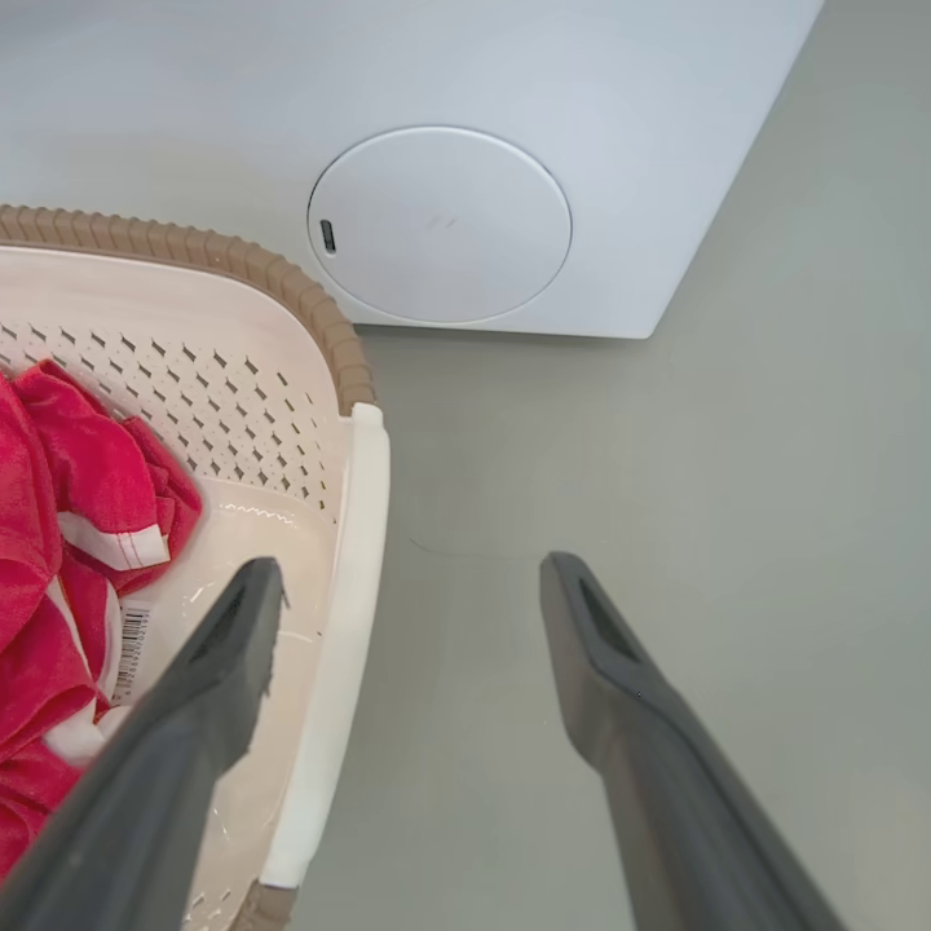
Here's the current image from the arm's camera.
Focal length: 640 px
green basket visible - No.
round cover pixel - column 437, row 226
